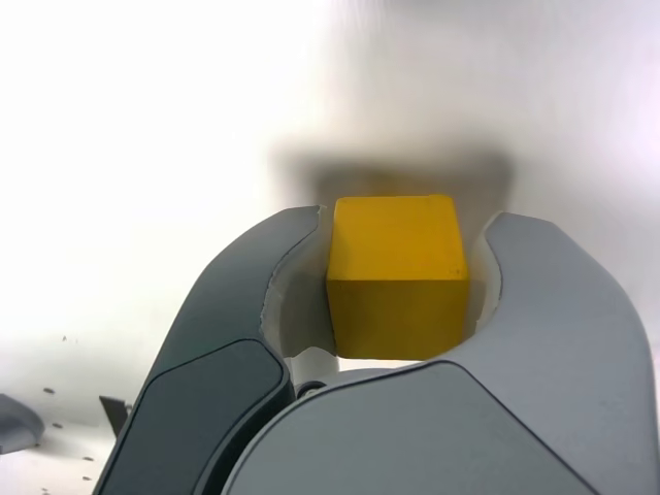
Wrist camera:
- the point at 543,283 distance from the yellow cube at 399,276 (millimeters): 39
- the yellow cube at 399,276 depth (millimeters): 108
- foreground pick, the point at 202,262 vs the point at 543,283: point at 543,283
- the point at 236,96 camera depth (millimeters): 139
